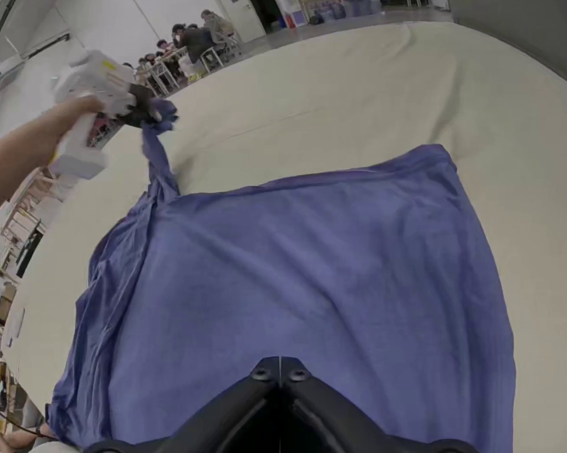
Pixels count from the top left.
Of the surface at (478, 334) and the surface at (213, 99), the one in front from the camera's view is the surface at (478, 334).
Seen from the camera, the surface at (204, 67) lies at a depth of 404 cm.
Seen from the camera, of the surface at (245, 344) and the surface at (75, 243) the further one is the surface at (75, 243).
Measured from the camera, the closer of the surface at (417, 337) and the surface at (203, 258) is the surface at (417, 337).
